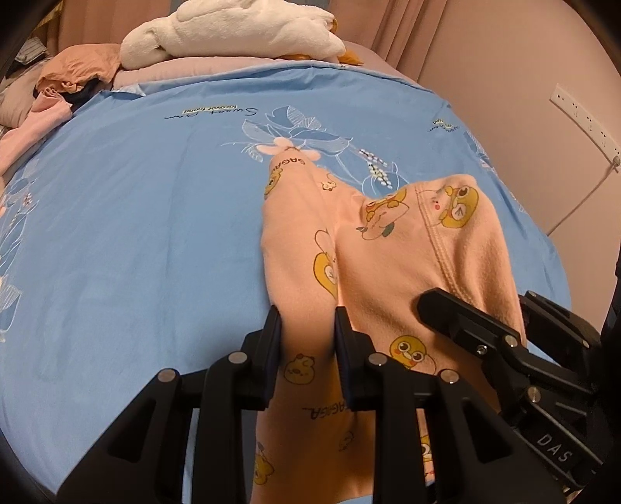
(1) What is the true 3D distance from the point at column 335, row 84 to the point at column 240, row 172?
Solution: Roughly 38.4 cm.
(2) How far is the point at column 332, row 112 from where the picture was taken?
Solution: Roughly 42.0 cm.
(3) Work out whether the point at column 283, row 81 or the point at column 324, row 272 is the more distant one.
Solution: The point at column 283, row 81.
(4) As seen in the photo, which lies farther from the camera: the point at column 335, row 84 or the point at column 240, row 172?
Solution: The point at column 335, row 84.
(5) which is deeper the point at column 266, row 237 or the point at column 346, row 152
Solution: The point at column 346, row 152.
(6) How far would I have to move to get from the point at column 332, row 112 to the point at column 266, row 237 in a straight line?
Solution: Roughly 40.3 cm.
(7) What is the distance between the point at column 346, row 152 and the point at column 283, row 81, measured point to point?
Solution: Roughly 25.6 cm.
